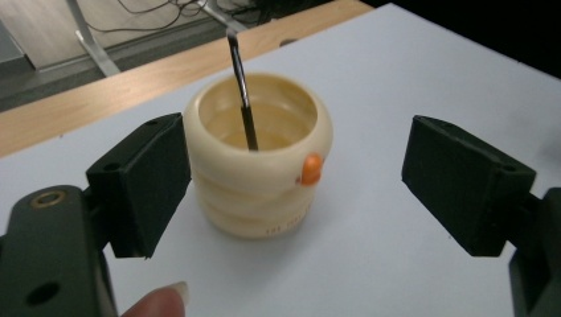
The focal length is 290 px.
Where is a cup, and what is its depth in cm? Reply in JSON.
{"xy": [254, 184], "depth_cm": 16.7}
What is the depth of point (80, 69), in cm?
140.2
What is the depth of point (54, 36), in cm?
155.8
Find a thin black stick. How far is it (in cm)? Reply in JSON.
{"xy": [252, 131], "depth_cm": 21.2}
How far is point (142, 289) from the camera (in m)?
0.204
